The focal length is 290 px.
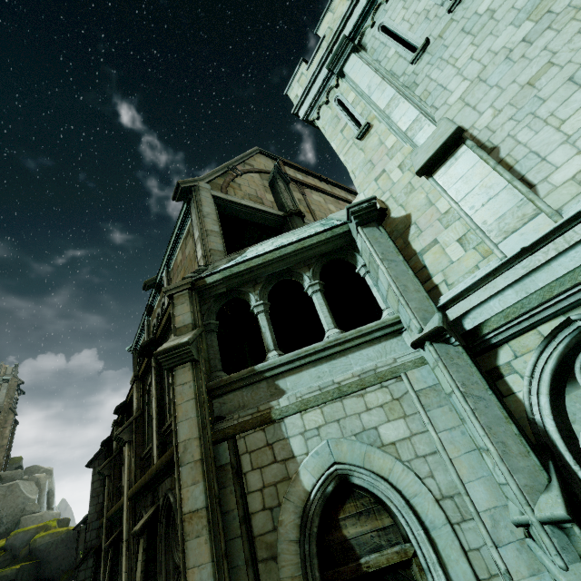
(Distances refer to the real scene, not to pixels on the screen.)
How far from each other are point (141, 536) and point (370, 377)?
5.92 meters

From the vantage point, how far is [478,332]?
472 cm

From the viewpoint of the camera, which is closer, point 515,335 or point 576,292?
point 576,292

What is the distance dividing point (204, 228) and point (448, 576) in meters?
9.94

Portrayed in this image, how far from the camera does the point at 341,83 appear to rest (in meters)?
9.15

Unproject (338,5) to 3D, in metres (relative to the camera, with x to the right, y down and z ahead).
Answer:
(1.54, -9.19, 9.38)

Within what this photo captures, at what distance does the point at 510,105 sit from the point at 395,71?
362 cm

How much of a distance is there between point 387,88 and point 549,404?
7.49 metres

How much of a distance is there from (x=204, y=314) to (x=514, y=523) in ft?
21.1

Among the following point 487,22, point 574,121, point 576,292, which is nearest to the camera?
point 576,292

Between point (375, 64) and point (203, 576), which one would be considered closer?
point (203, 576)

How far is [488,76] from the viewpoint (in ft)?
17.7

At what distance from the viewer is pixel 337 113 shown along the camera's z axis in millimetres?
9180

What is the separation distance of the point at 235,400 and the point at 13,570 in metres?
39.3

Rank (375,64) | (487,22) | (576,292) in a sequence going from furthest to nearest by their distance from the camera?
(375,64), (487,22), (576,292)

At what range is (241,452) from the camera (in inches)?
200

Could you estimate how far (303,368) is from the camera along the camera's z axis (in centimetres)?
580

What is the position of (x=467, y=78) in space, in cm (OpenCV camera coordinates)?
(352, -423, 579)

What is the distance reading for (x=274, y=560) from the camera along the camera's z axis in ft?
14.0

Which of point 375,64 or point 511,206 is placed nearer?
point 511,206

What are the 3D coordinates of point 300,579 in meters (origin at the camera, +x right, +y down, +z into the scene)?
(0.13, 4.06, 4.07)

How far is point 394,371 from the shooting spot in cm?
519

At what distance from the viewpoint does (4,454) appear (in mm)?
39281
